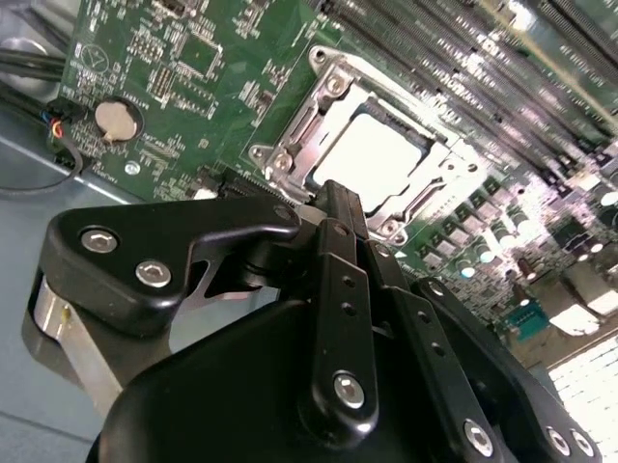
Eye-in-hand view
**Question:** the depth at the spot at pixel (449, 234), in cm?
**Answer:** I'd say 21.2 cm.

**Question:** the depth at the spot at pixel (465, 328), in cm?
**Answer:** I'd say 10.3 cm.

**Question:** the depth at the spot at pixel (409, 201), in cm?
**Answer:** I'd say 20.1 cm.

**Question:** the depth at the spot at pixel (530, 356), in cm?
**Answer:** I'd say 24.1 cm.

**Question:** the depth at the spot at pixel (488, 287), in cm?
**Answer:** I'd say 24.1 cm.

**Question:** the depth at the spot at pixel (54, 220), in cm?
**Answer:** I'd say 7.2 cm.

